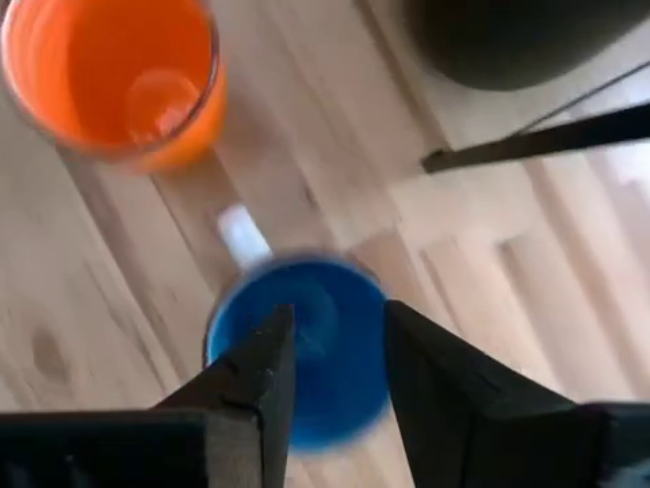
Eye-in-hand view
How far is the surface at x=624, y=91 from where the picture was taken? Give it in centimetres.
31.1
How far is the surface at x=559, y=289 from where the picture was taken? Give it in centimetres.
30.8
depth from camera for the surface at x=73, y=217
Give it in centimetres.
26.8
